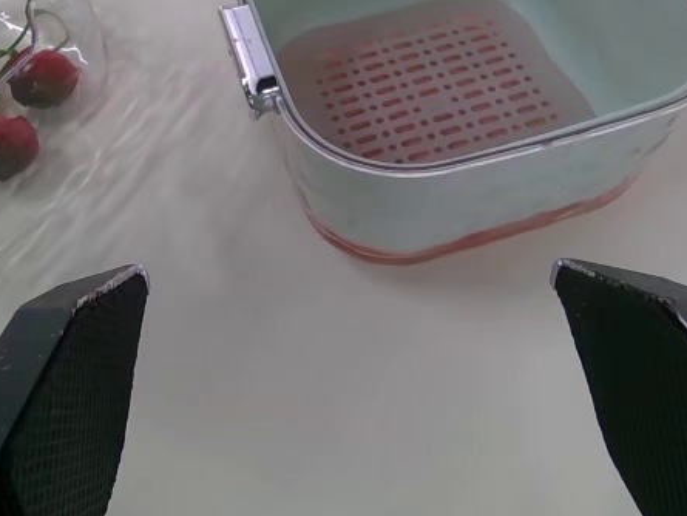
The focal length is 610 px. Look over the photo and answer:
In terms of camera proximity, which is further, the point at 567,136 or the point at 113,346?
the point at 567,136

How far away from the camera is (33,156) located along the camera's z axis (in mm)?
270

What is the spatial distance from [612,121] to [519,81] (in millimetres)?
106

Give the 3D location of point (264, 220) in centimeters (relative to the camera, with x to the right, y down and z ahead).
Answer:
(-3.3, -1.6, 25.4)

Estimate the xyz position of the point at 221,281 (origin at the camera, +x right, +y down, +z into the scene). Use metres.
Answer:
(-0.049, 0.010, 0.241)

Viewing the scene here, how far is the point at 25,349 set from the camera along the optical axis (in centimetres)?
6.4

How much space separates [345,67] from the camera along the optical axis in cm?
27.9

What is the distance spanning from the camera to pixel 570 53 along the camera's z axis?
26.6 centimetres

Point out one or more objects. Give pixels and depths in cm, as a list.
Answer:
- colander (468, 62): 27.7 cm

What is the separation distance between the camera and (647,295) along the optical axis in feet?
0.26

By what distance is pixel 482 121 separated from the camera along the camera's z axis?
265 mm

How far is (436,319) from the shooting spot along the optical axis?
229 mm

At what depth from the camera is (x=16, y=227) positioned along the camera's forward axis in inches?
9.96

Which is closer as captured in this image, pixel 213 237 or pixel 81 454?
pixel 81 454

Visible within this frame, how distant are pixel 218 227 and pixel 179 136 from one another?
0.183 ft

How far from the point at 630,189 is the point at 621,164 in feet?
0.18

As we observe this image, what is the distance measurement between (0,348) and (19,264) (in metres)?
0.21
